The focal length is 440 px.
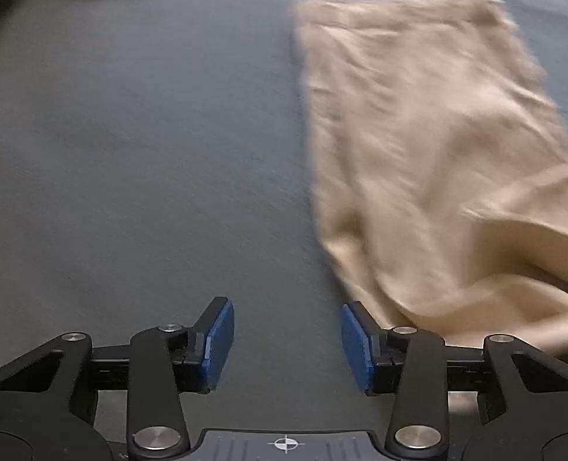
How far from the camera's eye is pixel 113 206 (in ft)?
0.912

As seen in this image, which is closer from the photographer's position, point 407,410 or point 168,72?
point 407,410

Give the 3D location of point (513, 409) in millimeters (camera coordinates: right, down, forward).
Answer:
(41, 32, 67)

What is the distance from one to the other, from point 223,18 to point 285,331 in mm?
232

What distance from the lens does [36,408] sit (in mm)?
66

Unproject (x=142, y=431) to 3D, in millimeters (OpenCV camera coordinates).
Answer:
(-23, 33, 66)

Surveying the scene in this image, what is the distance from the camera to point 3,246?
262mm

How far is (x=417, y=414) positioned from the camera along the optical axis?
7.0 centimetres

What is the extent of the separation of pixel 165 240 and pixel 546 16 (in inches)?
16.64

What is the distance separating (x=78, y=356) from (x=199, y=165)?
214 millimetres

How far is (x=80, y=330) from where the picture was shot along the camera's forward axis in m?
0.262

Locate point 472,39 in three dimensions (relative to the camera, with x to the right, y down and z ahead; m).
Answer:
(0.162, -0.163, 0.331)

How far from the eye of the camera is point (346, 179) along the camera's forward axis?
28.8cm

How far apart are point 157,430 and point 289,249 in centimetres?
22.4

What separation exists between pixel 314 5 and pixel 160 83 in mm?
134

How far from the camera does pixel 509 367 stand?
0.269ft

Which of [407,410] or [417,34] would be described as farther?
[417,34]

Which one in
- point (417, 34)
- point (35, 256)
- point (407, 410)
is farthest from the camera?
point (417, 34)

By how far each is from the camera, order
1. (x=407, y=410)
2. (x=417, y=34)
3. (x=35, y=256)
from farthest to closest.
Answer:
(x=417, y=34)
(x=35, y=256)
(x=407, y=410)

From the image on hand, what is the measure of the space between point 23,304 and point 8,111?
142 mm

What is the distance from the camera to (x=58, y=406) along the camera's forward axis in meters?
0.068

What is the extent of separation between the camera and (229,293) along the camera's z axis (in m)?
0.279

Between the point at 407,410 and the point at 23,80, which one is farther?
the point at 23,80
